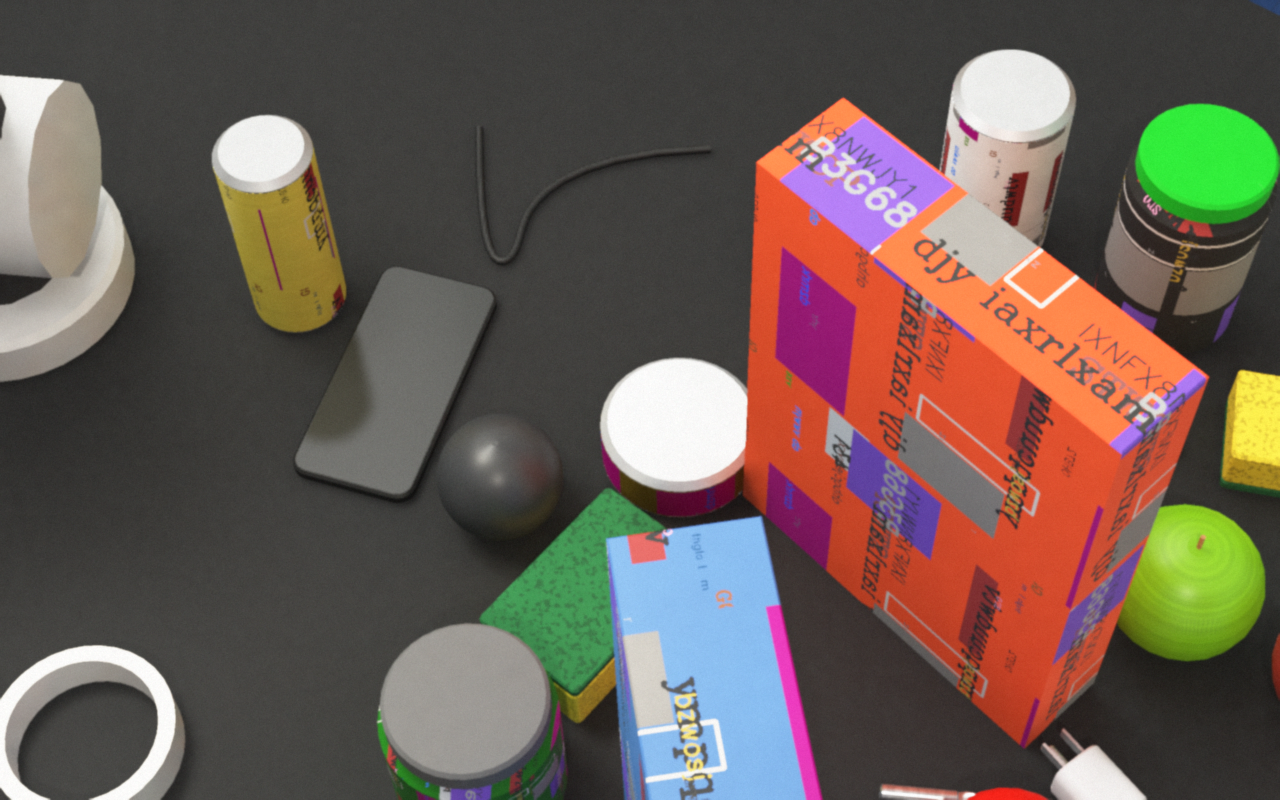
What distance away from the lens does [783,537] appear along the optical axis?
3.592 feet

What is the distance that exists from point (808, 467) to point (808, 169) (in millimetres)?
200

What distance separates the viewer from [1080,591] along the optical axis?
891 mm

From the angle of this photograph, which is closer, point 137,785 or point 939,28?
point 137,785

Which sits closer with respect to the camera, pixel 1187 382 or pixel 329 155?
pixel 1187 382

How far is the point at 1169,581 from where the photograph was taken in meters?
1.000

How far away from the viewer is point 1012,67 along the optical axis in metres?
1.112

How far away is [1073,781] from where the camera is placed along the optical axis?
0.988 m

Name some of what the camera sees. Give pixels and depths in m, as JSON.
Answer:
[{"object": "can", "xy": [1010, 135], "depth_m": 1.088}, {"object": "jar", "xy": [472, 719], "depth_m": 0.937}]

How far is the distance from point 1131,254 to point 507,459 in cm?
35.2

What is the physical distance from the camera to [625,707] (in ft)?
2.696

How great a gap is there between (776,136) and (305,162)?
12.34 inches

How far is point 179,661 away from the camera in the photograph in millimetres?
1062

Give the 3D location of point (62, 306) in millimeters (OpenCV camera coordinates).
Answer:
(-322, -52, 1145)

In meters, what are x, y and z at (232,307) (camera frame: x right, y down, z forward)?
(-0.235, -0.053, 1.186)

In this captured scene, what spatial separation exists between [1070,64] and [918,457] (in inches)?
17.52

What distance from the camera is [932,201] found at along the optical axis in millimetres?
861

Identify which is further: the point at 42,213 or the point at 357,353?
the point at 357,353
